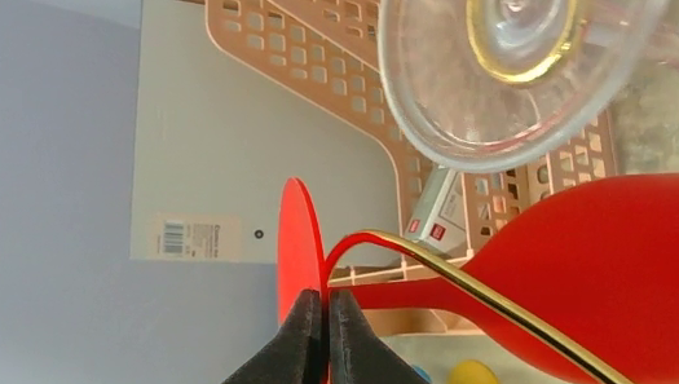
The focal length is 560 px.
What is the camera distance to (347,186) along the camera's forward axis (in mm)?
541

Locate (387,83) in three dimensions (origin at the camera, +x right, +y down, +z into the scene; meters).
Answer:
(0.011, -0.024, 0.129)

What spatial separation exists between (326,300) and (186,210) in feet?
1.217

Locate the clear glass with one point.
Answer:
(530,39)

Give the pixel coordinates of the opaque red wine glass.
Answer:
[668,273]

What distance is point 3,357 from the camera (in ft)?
2.249

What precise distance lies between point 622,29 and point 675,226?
0.279 feet

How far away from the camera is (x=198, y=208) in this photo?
0.487 metres

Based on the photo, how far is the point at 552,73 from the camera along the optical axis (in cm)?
10.3

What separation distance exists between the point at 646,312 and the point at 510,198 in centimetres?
34.5

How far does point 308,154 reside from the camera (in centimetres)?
53.2

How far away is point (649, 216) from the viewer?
0.154 m

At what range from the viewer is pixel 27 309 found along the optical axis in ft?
2.314

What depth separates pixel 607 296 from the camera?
0.495 feet

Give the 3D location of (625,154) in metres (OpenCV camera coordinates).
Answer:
(0.223, -0.029, 0.444)

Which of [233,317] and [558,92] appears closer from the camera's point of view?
[558,92]

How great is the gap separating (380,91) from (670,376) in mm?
413

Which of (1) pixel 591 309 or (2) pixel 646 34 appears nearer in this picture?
(2) pixel 646 34

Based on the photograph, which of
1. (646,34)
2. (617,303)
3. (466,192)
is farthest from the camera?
(466,192)
